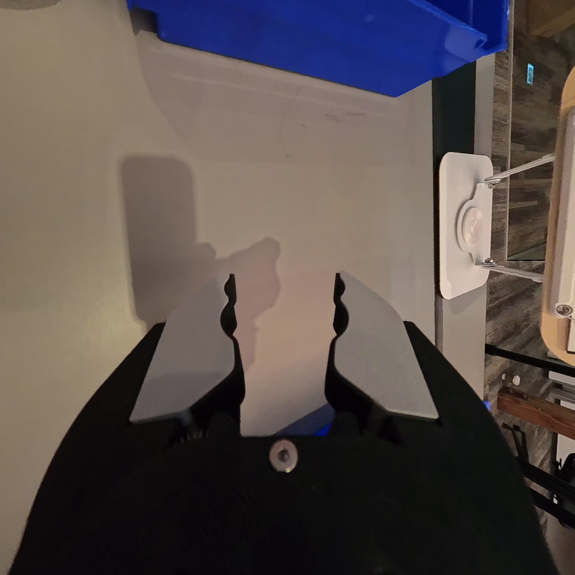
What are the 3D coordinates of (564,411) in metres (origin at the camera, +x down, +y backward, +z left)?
(1.060, -2.056, -2.359)

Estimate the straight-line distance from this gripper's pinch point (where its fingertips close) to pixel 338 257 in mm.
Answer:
148

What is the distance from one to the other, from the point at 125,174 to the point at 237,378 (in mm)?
177

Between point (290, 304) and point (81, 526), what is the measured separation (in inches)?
8.52

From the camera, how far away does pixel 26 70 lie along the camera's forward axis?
0.469ft

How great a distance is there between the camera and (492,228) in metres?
2.03

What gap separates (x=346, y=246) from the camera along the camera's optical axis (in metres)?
0.28

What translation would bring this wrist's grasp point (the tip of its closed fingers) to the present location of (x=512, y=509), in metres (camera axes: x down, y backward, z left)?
(0.049, 0.099, -0.044)

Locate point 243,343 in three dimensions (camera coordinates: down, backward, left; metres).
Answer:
(0.053, -0.231, 0.042)

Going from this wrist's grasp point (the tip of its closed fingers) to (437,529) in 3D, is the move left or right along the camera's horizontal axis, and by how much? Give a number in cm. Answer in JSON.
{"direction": "right", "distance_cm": 2.7}

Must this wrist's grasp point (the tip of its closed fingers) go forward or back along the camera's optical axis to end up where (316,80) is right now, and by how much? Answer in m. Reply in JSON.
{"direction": "forward", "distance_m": 0.095}

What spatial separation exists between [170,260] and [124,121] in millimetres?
100

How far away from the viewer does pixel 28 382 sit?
0.516ft

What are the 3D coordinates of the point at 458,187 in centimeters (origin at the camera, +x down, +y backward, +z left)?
(-15.7, -38.0, -27.0)

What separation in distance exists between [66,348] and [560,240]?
46.0 cm

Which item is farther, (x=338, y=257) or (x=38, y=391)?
(x=338, y=257)

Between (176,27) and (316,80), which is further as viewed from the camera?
(316,80)

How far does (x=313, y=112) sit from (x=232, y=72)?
0.08 meters

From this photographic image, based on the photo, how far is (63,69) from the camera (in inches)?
5.94

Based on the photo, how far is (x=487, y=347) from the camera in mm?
822

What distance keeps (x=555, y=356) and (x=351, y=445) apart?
4667mm

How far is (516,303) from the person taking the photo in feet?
8.03

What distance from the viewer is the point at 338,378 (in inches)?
2.80

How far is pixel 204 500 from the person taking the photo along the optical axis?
0.04 metres

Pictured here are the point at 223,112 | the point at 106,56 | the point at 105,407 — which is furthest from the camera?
the point at 223,112

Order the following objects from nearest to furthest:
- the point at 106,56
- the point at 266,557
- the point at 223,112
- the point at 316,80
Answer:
the point at 266,557 < the point at 106,56 < the point at 223,112 < the point at 316,80

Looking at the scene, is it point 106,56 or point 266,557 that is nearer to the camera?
point 266,557
